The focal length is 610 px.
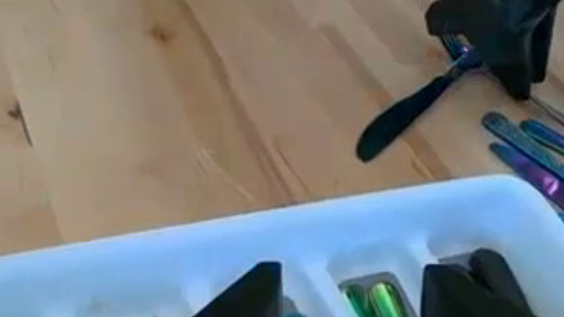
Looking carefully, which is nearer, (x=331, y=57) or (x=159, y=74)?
(x=159, y=74)

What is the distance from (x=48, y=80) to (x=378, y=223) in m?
0.215

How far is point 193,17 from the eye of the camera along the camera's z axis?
1.455 feet

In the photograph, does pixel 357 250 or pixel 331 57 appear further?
pixel 331 57

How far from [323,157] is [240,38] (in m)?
0.120

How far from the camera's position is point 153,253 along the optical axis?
0.256 meters

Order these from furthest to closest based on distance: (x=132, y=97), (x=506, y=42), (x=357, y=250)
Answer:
(x=506, y=42) > (x=132, y=97) > (x=357, y=250)

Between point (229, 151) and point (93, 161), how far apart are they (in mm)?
76

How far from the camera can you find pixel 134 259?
0.834ft

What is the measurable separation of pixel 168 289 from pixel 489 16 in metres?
0.265

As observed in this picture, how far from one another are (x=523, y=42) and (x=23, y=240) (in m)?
0.349

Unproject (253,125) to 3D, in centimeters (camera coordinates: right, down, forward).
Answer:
(-1.7, -2.0, 38.1)

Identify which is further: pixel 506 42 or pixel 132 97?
pixel 506 42

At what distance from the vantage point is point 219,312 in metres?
0.082

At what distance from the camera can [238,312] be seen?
0.269 feet

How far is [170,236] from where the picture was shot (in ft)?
0.843

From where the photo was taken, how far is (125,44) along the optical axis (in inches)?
16.08

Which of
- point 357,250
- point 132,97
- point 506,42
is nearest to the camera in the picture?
point 357,250

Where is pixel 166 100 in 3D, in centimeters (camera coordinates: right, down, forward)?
(-7.0, -3.5, 38.0)

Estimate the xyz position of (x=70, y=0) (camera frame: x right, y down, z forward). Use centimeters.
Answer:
(-14.5, -10.8, 42.8)

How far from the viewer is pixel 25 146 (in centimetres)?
33.4

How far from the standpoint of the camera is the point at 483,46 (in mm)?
436

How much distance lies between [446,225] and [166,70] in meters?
0.200
